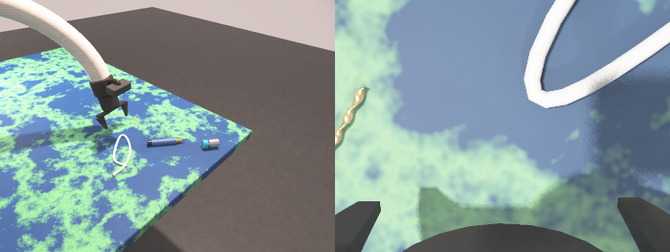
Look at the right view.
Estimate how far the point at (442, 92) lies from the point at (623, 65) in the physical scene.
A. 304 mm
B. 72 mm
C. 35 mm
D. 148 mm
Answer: B.
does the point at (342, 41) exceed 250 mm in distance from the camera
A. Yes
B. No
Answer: B.
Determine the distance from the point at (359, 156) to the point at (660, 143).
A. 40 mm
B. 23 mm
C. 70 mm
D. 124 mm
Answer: D.
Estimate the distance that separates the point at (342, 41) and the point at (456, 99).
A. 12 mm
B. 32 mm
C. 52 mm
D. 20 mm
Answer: C.
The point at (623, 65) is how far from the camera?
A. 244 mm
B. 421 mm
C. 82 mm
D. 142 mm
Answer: D.
